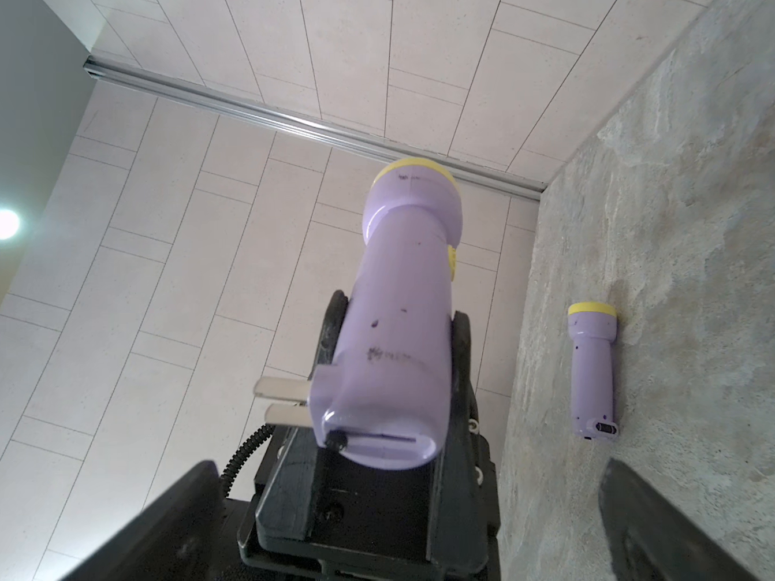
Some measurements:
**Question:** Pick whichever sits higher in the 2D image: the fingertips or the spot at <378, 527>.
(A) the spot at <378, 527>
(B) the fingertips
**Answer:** B

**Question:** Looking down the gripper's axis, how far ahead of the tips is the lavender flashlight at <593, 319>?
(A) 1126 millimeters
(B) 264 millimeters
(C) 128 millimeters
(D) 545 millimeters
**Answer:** B

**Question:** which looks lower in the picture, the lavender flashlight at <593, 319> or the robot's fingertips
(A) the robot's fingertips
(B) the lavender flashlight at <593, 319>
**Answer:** A

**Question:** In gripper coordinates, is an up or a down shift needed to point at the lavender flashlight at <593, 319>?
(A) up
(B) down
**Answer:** B

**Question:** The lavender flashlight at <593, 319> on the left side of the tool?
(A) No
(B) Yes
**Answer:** A

